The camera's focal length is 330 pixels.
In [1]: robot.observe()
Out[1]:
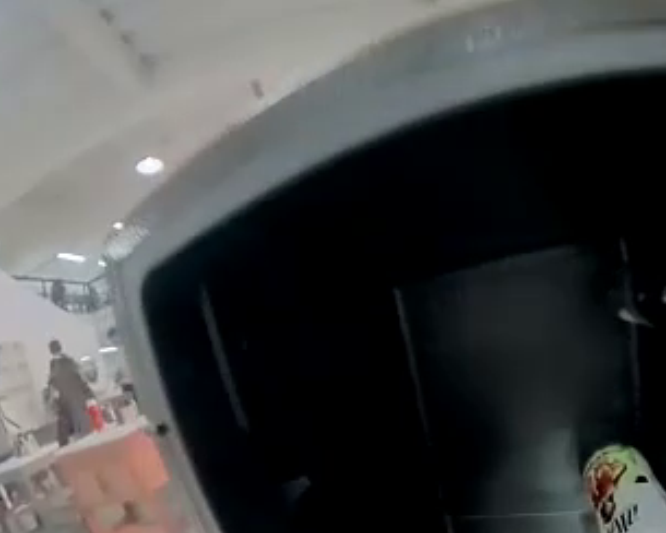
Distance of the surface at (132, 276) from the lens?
19.9 centimeters

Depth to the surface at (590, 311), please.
32.0 centimeters

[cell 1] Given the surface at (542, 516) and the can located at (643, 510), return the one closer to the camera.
the can located at (643, 510)

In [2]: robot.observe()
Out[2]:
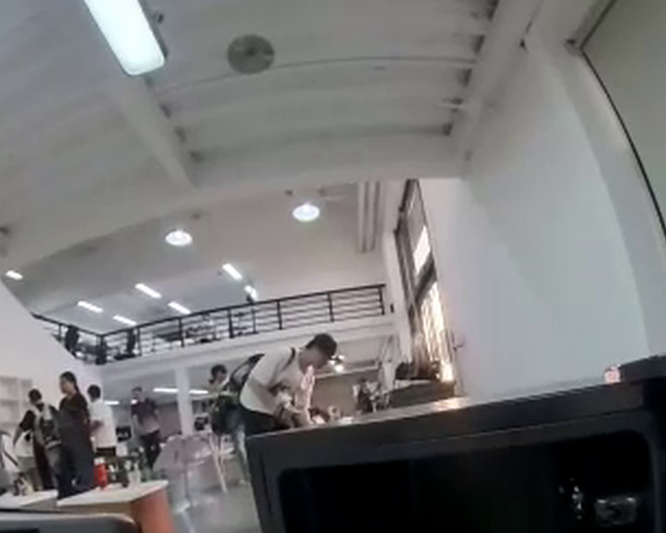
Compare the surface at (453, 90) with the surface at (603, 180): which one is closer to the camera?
the surface at (603, 180)

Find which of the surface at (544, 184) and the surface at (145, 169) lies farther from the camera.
the surface at (145, 169)

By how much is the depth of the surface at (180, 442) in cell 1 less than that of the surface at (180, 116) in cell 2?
215.0 centimeters

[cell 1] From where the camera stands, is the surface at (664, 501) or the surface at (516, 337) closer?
the surface at (664, 501)

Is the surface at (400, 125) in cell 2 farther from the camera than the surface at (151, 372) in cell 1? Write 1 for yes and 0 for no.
1

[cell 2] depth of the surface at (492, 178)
223.0 centimeters

